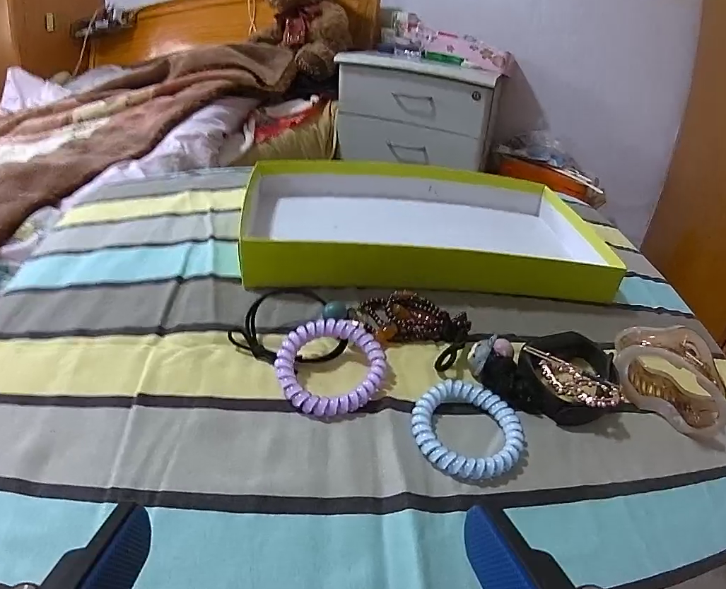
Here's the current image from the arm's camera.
### Depth of the surface at (198,332) from the viewer? No need to be exact. Answer in a sentence.
The camera is 22 cm from the surface at (198,332).

### The surface at (68,260) — depth? No need to be exact. Tell me briefly.
Somewhere near 28 cm.

### camera to the surface at (617,222) distance pls
No need to be exact. Tell me briefly.
Roughly 136 cm.

### Looking at this photo, is the surface at (158,35) or the surface at (239,498) farther from where the picture was taken? Tell me briefly.
The surface at (158,35), by depth.

### I need the actual distance from the surface at (68,260) to the surface at (626,109), not the on-screen one. No need to be exact. Tell me briefly.
Just about 155 cm.

### From where this photo was taken, how far away is the surface at (162,293)? No need to be exact. Answer in a sentence.
Its depth is about 25 cm.

